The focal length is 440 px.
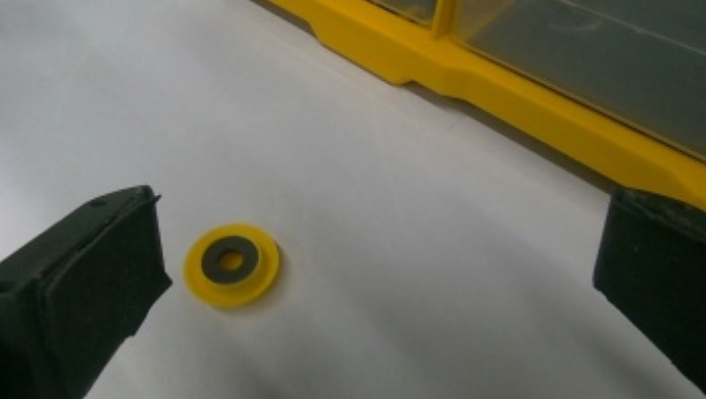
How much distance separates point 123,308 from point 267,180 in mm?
96

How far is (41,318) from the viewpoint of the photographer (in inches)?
2.25

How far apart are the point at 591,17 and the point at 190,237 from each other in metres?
0.15

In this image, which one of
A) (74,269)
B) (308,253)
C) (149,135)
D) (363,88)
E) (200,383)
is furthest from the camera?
(363,88)

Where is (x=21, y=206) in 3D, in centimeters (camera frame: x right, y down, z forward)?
(-11.9, 0.3, 15.4)

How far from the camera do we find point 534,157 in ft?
0.59

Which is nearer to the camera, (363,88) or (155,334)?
(155,334)

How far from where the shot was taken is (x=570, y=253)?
15.2cm

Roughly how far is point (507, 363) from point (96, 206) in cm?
11.3

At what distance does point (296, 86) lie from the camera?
202 millimetres

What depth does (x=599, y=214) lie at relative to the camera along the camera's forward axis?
16.3 cm

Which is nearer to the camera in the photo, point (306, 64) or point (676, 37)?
point (676, 37)

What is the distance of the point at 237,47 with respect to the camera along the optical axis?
0.718 ft

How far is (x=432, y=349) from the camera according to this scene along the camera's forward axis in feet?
0.43

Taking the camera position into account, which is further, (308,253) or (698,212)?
(308,253)

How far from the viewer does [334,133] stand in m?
0.18

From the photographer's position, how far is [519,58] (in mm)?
166

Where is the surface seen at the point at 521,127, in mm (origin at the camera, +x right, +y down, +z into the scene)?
(66, -28, 174)

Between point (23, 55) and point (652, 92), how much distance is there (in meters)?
0.27

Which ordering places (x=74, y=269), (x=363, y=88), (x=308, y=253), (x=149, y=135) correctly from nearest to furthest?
1. (x=74, y=269)
2. (x=308, y=253)
3. (x=149, y=135)
4. (x=363, y=88)

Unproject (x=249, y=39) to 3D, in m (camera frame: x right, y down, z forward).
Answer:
(-0.053, -0.082, 0.223)

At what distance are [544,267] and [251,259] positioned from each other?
95mm

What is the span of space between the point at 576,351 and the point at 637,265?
6.0cm
